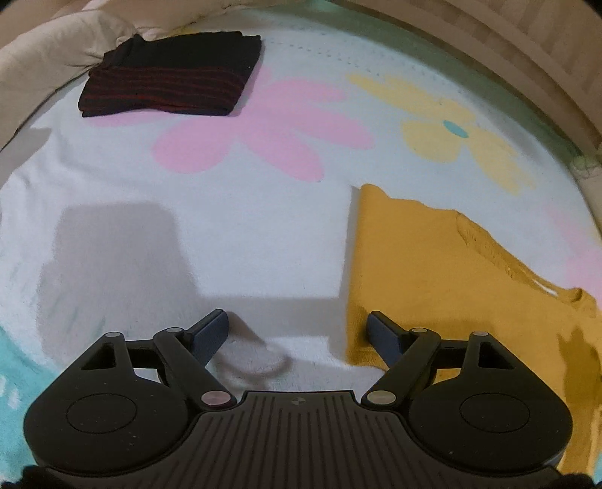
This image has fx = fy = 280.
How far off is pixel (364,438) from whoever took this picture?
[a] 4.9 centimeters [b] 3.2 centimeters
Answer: [a]
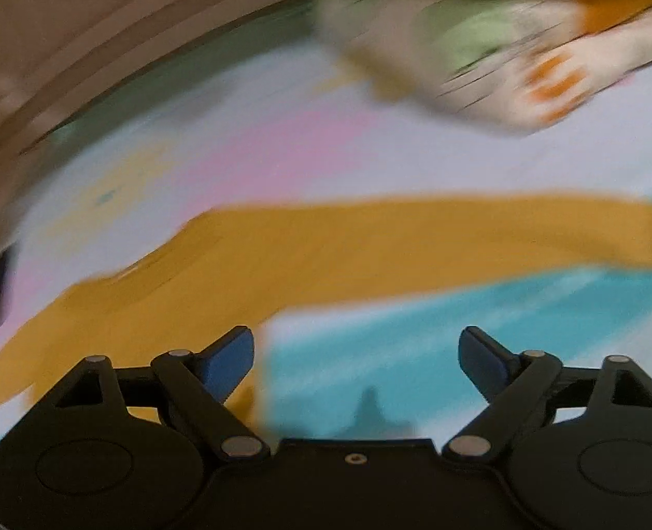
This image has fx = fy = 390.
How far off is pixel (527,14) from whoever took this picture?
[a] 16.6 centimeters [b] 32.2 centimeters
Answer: [b]
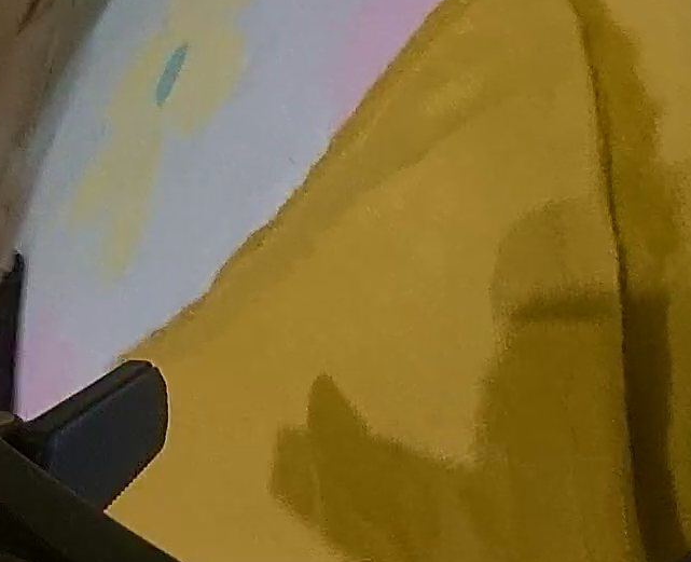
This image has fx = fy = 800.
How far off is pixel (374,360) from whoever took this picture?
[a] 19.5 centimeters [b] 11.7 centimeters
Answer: [a]
